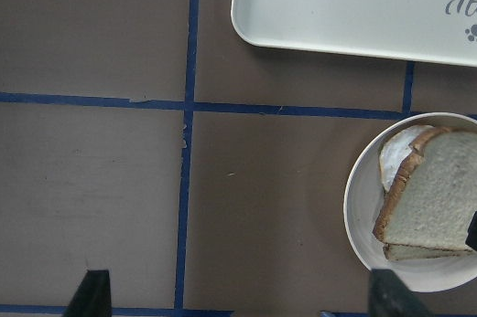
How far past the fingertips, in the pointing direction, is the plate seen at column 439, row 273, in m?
~0.309 meters.

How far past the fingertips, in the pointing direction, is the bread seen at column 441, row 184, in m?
~0.293 meters.

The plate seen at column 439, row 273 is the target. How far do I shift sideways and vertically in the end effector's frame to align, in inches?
10.2 inches right, 5.6 inches down.

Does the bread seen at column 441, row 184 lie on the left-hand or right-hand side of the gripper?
Right.

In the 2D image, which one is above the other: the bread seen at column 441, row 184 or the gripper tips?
The bread seen at column 441, row 184.

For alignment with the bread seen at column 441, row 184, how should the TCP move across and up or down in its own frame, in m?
0.245 meters right, 0.034 meters down.

